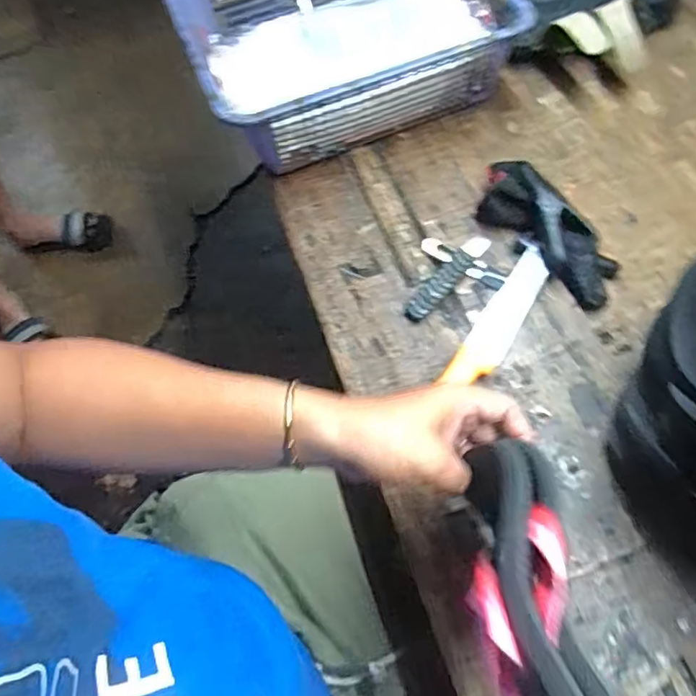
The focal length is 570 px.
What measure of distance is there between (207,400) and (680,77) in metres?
0.703

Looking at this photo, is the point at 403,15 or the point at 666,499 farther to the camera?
the point at 403,15

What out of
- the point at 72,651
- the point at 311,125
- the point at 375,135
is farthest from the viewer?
the point at 375,135

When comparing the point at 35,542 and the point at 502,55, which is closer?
the point at 35,542

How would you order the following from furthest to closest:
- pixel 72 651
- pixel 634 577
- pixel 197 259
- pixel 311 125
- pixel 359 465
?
pixel 197 259, pixel 311 125, pixel 634 577, pixel 359 465, pixel 72 651

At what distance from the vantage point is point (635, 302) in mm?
545

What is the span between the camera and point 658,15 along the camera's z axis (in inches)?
27.30

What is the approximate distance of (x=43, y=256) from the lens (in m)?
1.555

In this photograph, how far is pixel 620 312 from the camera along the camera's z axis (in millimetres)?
539

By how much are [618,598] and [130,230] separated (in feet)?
4.978

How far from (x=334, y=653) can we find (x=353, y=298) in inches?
12.59

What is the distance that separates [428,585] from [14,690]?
0.324 metres

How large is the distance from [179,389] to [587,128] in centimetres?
56.0

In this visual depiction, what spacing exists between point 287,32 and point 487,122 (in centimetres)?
28.8

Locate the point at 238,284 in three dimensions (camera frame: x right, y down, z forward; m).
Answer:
(-0.293, -0.182, 1.594)

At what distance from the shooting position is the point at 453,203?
617mm

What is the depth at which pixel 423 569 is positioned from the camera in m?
0.480

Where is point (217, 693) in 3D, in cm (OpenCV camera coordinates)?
(-6.8, 18.5, 33.0)

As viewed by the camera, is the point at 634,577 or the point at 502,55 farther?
the point at 502,55

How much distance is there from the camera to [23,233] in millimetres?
1510

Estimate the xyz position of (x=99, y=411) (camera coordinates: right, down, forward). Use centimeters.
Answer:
(-15.3, 3.8, 37.7)

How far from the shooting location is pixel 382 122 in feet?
2.106

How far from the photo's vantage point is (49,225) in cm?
150.5
